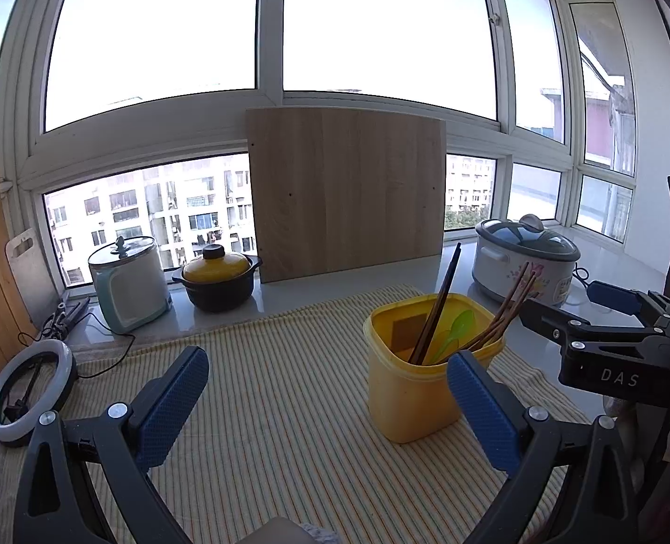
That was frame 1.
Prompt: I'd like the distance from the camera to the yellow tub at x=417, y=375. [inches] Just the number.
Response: 8.7

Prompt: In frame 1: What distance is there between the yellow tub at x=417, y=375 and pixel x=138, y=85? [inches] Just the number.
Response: 30.8

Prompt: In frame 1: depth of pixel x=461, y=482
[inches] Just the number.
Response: 9.0

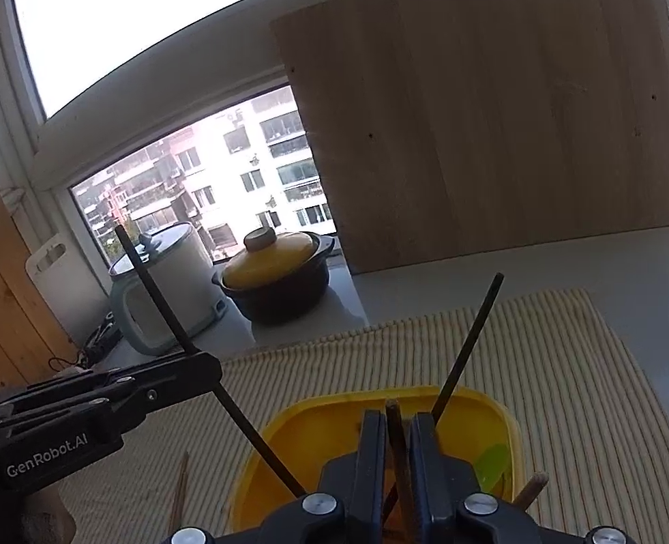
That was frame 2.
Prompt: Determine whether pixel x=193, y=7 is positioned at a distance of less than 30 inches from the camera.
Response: yes

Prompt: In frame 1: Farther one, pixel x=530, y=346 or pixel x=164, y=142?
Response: pixel x=164, y=142

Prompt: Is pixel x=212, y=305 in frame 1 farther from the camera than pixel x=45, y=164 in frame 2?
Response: no

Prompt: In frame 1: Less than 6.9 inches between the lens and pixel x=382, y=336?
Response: no

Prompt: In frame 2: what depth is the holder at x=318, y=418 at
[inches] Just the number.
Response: 9.6

